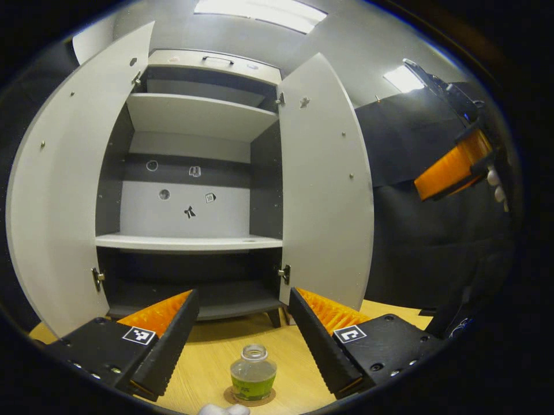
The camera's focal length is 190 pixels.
The vector from the cabinet @ (199, 173) to pixel (310, 202) has a length of 447 millimeters.
Between pixel (126, 222) and the cabinet @ (199, 173), the one more in the foreground is pixel (126, 222).
distance from pixel (347, 287) to pixel (129, 131) is roughly 790 millimeters
In this image, the depth of pixel (310, 202) is roughly 409 millimeters.
The range from the camera to pixel (269, 266) is 539 millimeters.
Pixel (347, 287) sits 294 millimeters from the camera.
When pixel (129, 131) and pixel (240, 192) are compared by camera distance, the farther is pixel (240, 192).
Pixel (298, 222) sits 439 millimeters from the camera.
